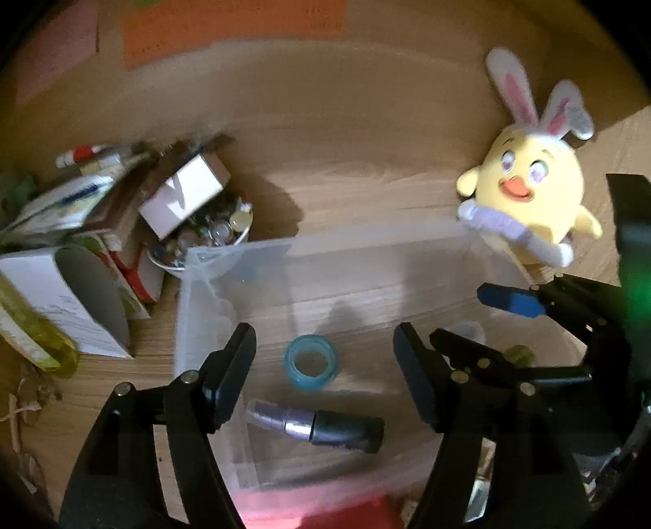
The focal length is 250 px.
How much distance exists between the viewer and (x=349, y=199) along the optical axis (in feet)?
0.99

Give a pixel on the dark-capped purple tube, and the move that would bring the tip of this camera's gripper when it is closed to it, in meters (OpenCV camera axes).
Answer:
(317, 422), offset (-0.005, 0.062, 0.000)

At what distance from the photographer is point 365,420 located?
13.3 cm

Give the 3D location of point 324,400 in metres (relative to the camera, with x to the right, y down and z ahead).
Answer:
(-0.001, 0.101, 0.166)

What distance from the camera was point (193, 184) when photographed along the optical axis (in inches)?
6.56

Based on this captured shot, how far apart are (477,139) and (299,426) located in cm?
38.0

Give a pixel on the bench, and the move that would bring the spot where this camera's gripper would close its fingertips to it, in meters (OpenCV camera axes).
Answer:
(346, 163), offset (0.024, -0.148, 0.135)

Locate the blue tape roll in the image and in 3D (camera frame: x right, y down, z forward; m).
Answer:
[311,361], at (-0.011, 0.071, 0.172)

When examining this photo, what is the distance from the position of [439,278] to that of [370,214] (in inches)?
4.97

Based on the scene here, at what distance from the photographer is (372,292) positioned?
23.4 cm

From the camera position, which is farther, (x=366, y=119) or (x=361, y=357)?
(x=366, y=119)

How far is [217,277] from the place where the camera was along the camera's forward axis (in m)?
0.17

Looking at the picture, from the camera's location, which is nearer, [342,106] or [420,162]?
[342,106]

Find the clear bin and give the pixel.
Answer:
[407, 252]

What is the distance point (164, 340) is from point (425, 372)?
8.42 inches

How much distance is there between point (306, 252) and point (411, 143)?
19.7cm

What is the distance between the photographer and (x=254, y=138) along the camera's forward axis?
0.22 metres

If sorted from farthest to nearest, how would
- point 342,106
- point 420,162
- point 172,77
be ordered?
point 420,162 > point 342,106 > point 172,77

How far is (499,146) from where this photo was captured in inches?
9.17

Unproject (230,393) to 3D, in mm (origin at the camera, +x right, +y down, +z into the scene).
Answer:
(-35, 48, 79)

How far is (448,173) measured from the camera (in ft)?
1.00
